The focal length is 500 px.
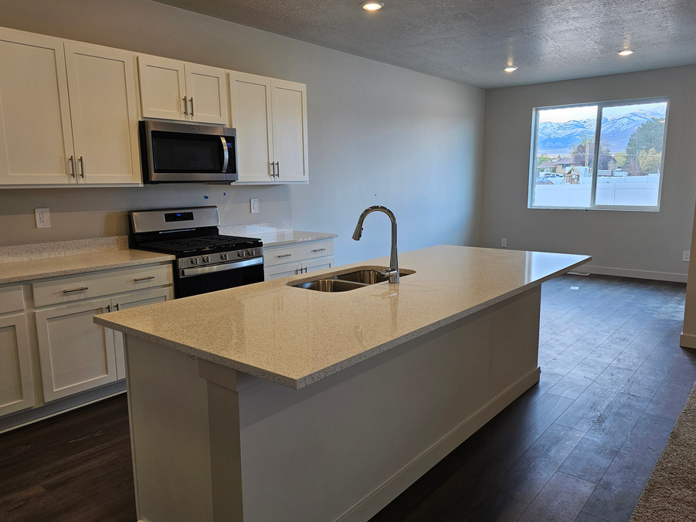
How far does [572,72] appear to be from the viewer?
20.0 ft

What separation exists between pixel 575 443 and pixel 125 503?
211 centimetres

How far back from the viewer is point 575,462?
2.33 meters

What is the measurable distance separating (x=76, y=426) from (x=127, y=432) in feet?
1.00

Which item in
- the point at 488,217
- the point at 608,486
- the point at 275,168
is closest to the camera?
the point at 608,486

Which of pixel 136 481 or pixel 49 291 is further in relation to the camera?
pixel 49 291

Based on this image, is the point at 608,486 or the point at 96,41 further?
the point at 96,41

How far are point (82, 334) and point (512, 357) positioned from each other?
2.48 m

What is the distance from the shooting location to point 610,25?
4109mm

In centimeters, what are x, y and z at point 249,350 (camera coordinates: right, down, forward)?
(-28, 25, 140)

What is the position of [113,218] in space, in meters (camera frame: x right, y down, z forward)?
(-1.57, -0.29, 3.38)

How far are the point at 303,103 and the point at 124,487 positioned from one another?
315cm

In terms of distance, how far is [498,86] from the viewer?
23.6 feet

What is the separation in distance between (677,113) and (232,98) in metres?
5.32

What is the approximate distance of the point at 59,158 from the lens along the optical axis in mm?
2854

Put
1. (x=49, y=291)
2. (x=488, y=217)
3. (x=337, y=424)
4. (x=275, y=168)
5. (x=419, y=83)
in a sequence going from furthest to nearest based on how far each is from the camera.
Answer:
(x=488, y=217) > (x=419, y=83) > (x=275, y=168) > (x=49, y=291) > (x=337, y=424)

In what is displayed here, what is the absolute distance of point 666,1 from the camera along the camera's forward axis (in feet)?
11.6

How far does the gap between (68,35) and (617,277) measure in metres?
6.48

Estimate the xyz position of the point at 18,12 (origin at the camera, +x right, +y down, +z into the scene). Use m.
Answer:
(-1.87, -1.41, 2.87)

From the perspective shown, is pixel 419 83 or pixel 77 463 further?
pixel 419 83

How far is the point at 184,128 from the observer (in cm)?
334

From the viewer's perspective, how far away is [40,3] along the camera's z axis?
9.67 feet

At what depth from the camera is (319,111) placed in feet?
15.7
